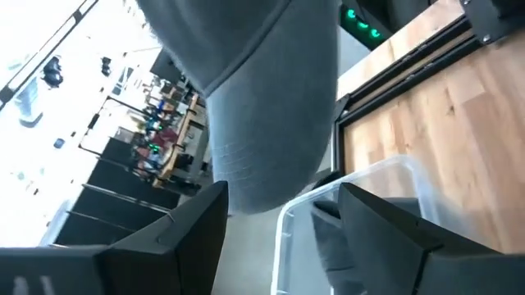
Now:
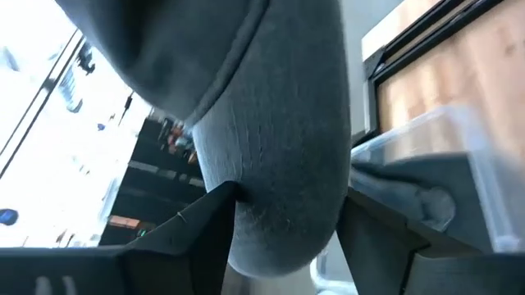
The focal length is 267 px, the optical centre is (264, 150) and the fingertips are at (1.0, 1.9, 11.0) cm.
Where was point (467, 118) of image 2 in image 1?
[418, 167]
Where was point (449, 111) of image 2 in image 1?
[404, 160]
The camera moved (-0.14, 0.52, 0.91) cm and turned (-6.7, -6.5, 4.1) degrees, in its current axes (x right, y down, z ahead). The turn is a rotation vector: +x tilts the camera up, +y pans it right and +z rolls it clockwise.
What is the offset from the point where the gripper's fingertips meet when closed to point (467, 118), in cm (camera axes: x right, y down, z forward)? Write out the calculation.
In image 1: (418, 167)
Lens distortion: small
With the camera's turn undone = (418, 167) rotated by (6.7, 6.5, -4.1) degrees = (461, 123)
Shift in x = 461 - 467 = -6 px, too small to triangulate
Estimated depth ≈ 25.4 cm
Right of the camera ≈ 19.7 cm
Down from the camera ≈ -3.1 cm
From the fingertips = (right, down, depth) - fingertips = (19.7, -3.1, 25.4) - (1.0, 1.9, 11.0) = (18.7, -5.0, 14.4) cm
Would closing now pinch that exact spot? no
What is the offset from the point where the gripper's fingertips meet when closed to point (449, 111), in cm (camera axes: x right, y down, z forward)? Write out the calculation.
In image 1: (404, 160)
Lens distortion: small
With the camera's turn undone = (404, 160) rotated by (6.7, 6.5, -4.1) degrees = (445, 116)
Shift in y = 116 - 111 = 5 px, too small to triangulate
Estimated depth ≈ 27.0 cm
Right of the camera ≈ 19.0 cm
Down from the camera ≈ -3.9 cm
From the fingertips = (right, down, depth) - fingertips = (19.0, -3.9, 27.0) - (1.0, 1.9, 11.0) = (18.0, -5.8, 16.0) cm
Would closing now pinch that exact spot? no
